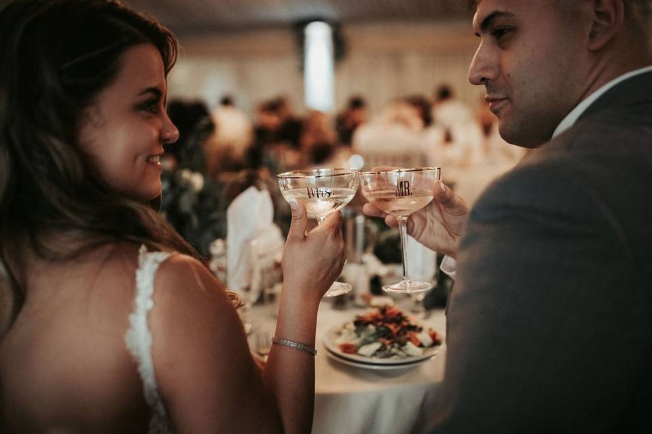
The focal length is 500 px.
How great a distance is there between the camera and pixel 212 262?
2012mm

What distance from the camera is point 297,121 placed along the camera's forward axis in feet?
19.3

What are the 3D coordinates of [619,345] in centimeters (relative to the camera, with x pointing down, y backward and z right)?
(21, -80, 47)

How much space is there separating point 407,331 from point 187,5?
6981 mm

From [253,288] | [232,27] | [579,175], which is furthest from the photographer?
[232,27]

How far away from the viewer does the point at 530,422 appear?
0.79 meters

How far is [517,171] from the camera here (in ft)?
2.62

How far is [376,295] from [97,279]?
4.35 ft

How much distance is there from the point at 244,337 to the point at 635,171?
76 cm

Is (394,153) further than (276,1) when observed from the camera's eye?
No

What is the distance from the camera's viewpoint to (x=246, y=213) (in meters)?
1.87

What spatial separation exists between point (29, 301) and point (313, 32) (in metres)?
8.12

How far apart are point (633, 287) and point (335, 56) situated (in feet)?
28.9

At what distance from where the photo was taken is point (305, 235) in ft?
4.06

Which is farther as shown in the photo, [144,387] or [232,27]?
[232,27]

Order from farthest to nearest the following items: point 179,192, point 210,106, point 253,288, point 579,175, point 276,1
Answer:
1. point 210,106
2. point 276,1
3. point 179,192
4. point 253,288
5. point 579,175

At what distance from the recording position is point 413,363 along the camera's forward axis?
1388 millimetres

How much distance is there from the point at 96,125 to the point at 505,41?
2.78ft

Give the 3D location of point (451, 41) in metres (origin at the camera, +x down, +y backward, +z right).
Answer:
(-3.27, -9.33, 2.35)

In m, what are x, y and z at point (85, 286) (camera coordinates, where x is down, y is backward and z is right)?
(0.13, -0.93, -0.45)

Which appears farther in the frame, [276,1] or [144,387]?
[276,1]

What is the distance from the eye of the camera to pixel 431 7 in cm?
733

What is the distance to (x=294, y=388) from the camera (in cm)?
109
